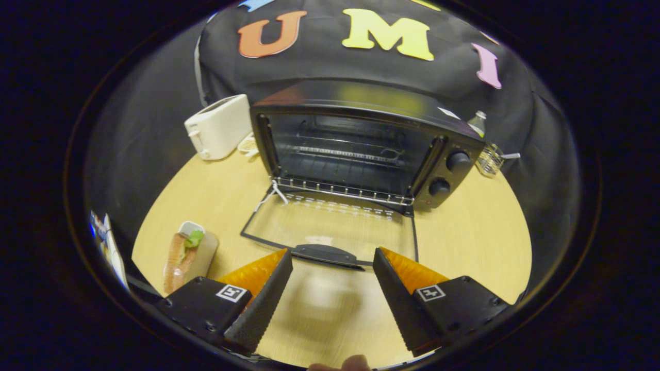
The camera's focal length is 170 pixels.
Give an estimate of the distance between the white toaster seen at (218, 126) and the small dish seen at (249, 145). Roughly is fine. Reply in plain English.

roughly 12 cm

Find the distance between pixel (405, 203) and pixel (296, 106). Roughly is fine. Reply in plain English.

My estimate is 24 cm.

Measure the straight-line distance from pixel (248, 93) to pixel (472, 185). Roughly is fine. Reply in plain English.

Close to 91 cm.

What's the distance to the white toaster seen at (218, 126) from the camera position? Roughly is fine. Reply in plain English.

32 cm or so.

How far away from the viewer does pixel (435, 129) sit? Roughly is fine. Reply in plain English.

Depth: 16 cm.

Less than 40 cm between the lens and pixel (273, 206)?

yes

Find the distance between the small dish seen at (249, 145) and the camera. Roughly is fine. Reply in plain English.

Somewhere near 42 cm.

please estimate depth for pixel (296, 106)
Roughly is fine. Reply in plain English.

Somewhere near 18 cm.

